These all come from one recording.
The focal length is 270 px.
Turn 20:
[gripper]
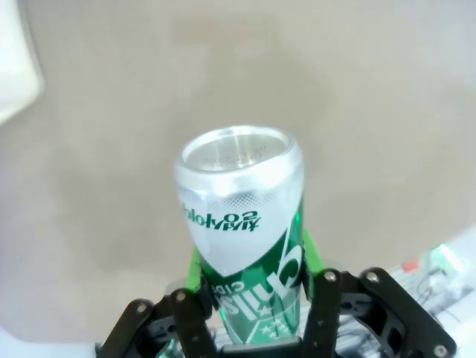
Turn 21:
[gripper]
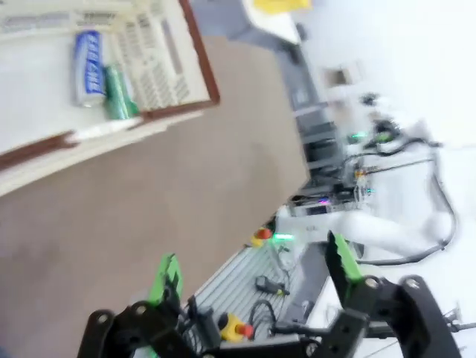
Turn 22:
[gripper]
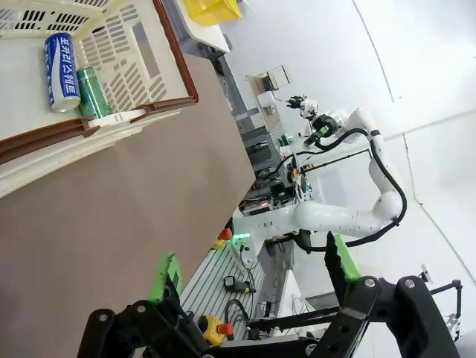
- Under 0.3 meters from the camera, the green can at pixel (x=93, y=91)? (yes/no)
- no
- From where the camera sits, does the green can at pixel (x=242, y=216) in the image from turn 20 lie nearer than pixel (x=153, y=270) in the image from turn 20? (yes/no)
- yes
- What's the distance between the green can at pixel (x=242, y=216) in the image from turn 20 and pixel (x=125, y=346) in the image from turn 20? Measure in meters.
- 0.066 meters
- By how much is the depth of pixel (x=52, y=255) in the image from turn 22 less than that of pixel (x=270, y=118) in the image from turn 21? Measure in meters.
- 0.652 meters
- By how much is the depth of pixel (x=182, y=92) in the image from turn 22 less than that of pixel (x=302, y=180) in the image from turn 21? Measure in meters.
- 0.725 meters
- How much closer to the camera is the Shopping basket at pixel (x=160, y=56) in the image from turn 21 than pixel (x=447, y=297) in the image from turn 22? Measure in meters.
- 1.843 meters
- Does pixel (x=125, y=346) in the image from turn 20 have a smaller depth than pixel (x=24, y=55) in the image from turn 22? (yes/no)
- yes
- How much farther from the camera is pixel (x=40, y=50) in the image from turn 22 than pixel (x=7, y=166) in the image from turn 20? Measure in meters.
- 0.128 meters
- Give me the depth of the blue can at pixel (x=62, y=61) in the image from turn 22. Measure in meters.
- 0.332 meters
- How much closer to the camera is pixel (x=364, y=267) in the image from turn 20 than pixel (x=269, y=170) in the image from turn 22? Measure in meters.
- 2.749 meters
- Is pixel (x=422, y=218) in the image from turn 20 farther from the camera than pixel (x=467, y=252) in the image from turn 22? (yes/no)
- no
